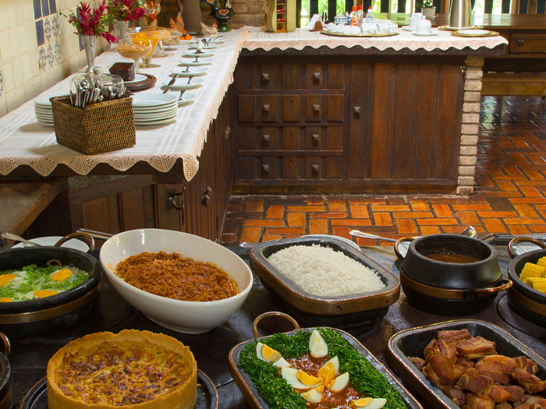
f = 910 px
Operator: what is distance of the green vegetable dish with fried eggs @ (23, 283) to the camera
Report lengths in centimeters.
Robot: 171.7 centimeters, roughly.
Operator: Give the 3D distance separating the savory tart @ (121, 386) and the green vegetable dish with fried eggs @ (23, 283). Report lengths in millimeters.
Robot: Somewhere around 418 millimeters.
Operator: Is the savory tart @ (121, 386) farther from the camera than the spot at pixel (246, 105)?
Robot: no
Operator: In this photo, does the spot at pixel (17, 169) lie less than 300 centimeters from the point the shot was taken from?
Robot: yes
